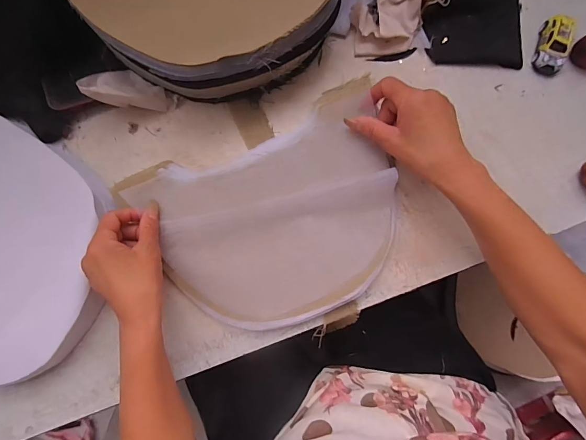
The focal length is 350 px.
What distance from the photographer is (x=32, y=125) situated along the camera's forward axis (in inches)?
14.87

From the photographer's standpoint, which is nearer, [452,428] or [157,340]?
[157,340]

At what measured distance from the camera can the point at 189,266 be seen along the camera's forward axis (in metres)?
0.36

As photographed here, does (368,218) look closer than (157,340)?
No

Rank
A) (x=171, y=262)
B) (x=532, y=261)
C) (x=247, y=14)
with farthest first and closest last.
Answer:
1. (x=247, y=14)
2. (x=171, y=262)
3. (x=532, y=261)

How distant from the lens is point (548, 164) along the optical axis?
0.40 meters

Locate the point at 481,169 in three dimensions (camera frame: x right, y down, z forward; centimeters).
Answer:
(17.5, -4.7, 33.1)

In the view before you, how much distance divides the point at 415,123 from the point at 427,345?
10.35 inches

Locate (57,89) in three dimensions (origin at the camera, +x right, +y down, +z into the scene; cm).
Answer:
(-27.0, -14.9, 37.8)

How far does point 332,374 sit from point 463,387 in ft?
0.51

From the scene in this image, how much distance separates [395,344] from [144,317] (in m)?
0.29

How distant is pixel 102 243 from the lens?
1.029 ft

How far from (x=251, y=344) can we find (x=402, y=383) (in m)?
0.19

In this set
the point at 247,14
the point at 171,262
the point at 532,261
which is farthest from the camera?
the point at 247,14

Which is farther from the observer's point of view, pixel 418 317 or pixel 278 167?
pixel 418 317

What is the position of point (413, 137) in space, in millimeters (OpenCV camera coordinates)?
(111, -77, 327)

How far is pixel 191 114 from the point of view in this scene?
1.305 ft

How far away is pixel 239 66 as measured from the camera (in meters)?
0.33

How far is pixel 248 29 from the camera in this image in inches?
16.51

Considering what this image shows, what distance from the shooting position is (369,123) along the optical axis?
35.4 cm

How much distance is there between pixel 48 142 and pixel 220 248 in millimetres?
238

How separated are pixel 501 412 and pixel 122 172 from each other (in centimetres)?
51.8

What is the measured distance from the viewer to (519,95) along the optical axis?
0.40 m
